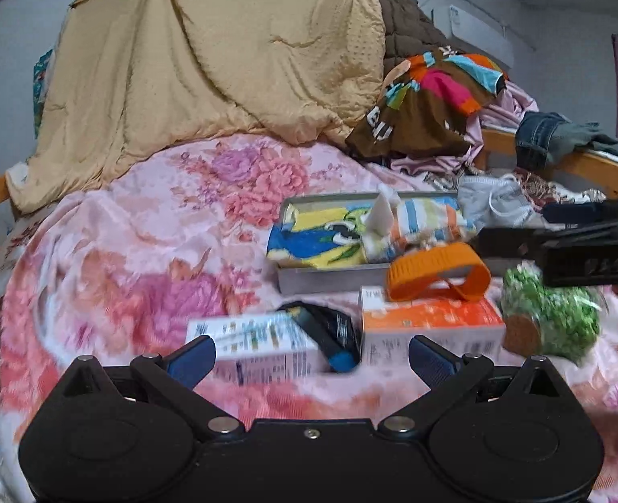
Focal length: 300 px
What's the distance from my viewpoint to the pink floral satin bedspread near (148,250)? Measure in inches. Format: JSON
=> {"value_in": 15}
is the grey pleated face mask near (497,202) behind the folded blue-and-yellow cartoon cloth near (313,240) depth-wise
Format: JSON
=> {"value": false}
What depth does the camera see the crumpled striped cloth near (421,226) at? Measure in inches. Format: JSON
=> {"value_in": 12}
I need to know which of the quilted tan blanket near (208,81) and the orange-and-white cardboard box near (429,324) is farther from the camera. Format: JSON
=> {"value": "quilted tan blanket"}
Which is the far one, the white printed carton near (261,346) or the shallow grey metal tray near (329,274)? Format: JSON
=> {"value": "shallow grey metal tray"}
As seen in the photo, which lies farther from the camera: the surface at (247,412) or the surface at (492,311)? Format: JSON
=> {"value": "surface at (492,311)"}
